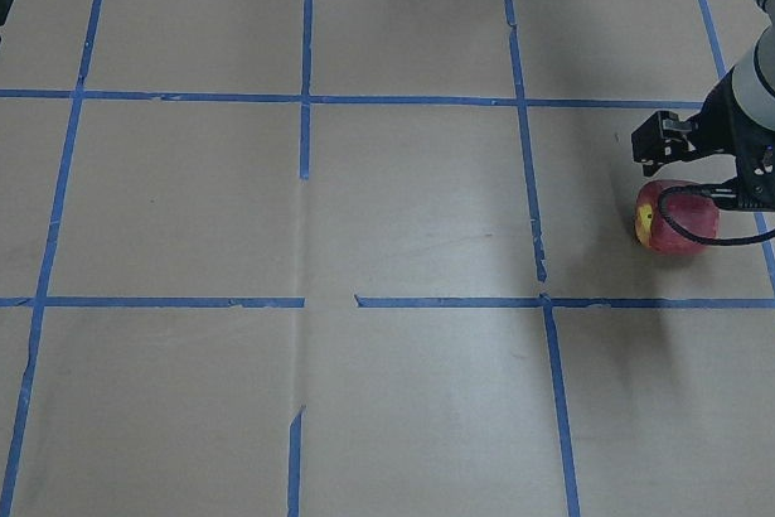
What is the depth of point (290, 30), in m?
1.018
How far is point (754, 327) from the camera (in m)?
0.861
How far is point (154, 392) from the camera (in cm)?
80.3
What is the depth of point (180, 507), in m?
0.756
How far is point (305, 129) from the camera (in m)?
0.952
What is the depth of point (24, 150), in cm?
92.2
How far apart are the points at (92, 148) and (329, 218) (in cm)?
26.5
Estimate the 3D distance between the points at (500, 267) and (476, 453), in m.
0.185
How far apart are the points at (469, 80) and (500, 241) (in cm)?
20.0
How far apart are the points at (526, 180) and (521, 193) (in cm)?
1.5
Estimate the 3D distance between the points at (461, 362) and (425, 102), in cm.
29.9
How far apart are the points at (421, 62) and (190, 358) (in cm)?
41.7
